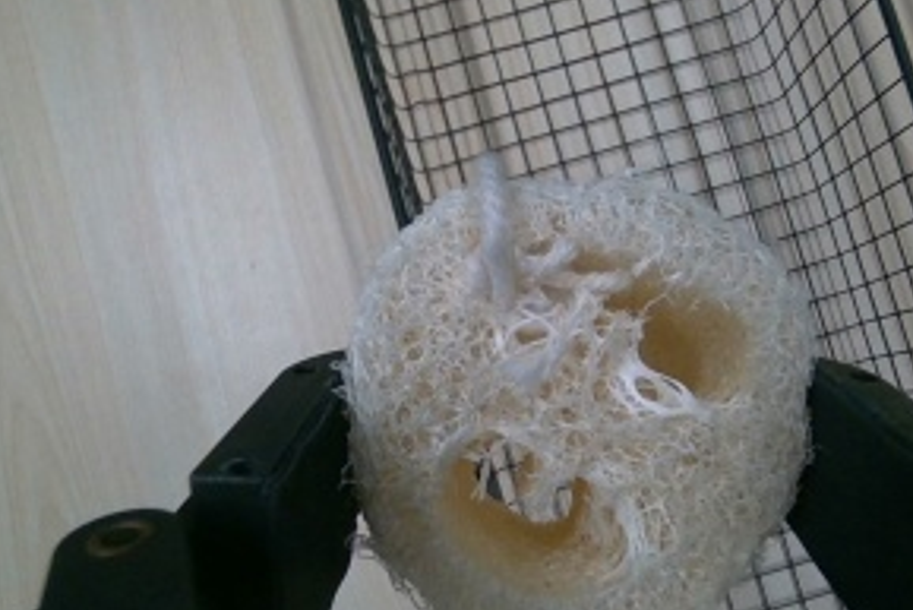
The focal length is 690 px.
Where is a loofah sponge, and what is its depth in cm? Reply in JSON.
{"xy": [576, 371], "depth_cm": 6.9}
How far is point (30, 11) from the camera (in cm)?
27.7
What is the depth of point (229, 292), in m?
0.27
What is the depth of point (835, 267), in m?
0.26
